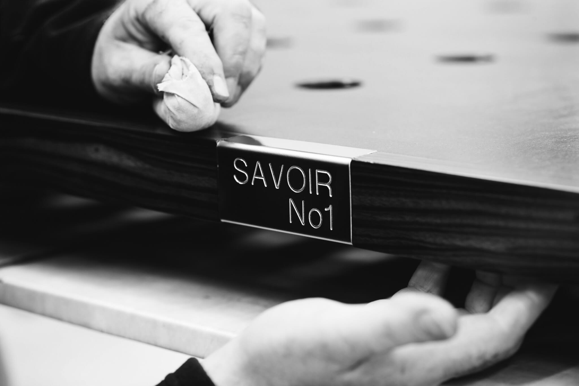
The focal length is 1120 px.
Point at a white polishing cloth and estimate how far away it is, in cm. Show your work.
Position in the image: (186, 97)
Edges: (172, 57), (196, 129)
Apparent size = sqrt((196 - 172)^2 + (129 - 57)^2) = 76 px
True size ≈ 4.6 cm
Depth = focal length * true size / apparent size = 1120 * 4.6 / 76 = 67.8 cm
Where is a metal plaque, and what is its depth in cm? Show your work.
Position in the image: (286, 185)
Edges: (219, 170), (350, 200)
Apparent size = sqrt((350 - 219)^2 + (200 - 170)^2) = 134 px
True size ≈ 7.5 cm
Depth = focal length * true size / apparent size = 1120 * 7.5 / 134 = 62.7 cm
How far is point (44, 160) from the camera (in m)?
0.764
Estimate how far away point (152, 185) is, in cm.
70.3
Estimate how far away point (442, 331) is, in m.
0.509
